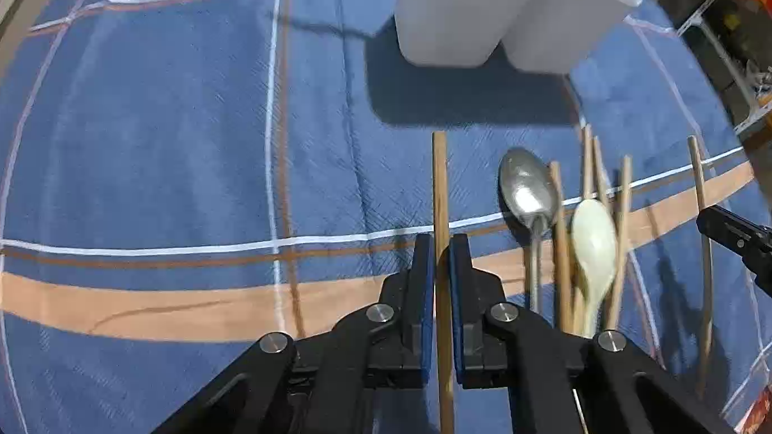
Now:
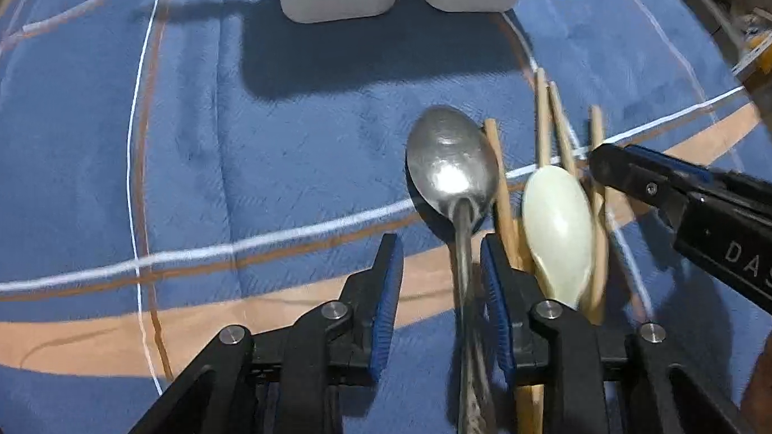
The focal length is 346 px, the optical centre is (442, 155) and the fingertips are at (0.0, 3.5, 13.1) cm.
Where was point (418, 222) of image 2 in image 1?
[505, 229]
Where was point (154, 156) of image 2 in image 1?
[294, 155]
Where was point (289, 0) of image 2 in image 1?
[408, 45]
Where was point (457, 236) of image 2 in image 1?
[532, 242]
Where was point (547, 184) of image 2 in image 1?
[588, 212]
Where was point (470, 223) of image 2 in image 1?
[540, 233]
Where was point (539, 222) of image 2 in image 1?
[583, 238]
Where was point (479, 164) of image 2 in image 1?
[547, 193]
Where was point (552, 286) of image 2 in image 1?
[589, 285]
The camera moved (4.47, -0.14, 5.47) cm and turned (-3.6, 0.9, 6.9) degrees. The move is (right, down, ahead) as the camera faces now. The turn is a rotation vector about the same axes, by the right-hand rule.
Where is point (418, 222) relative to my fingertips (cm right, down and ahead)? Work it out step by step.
In image 1: (505, 229)
Lens distortion: small
Corrected for the turn = (505, 229) rotated by (3.6, -0.9, -6.9) degrees = (506, 199)
Shift in x = 506 - 418 = 88 px
Pixels from centre = 506 - 442 = 64 px
Depth = (focal length * move right - pixels from centre * move ahead) / shift = (346 * 4.47 - 64 * 5.47) / 88 = (1546.62 - 350.08) / 88 = 1196.54 / 88 = 13.6 cm
Right of the camera = (x - centre x) * depth / focal length = (418 - 442) * 13.6 / 346 = -0.9 cm
Down from the camera = (y - centre y) * depth / focal length = (222 - 155) * 13.6 / 346 = 2.6 cm
Offset = (right, down, depth) - fingertips = (-0.9, 2.6, 13.6) - (0.0, 3.5, 13.1) = (-0.9, -0.9, 0.5) cm
Is that point where the fingertips would close? maybe
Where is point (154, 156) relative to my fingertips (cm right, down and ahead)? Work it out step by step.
In image 1: (294, 155)
Lens distortion: too large to triangulate
Depth by eye ~ 11.2 cm
Right of the camera ~ -12.6 cm
Down from the camera ~ 0.0 cm
Offset = (right, down, depth) - fingertips = (-12.6, 0.0, 11.2) - (0.0, 3.5, 13.1) = (-12.6, -3.5, -1.9) cm
Is that point where the fingertips would close? no
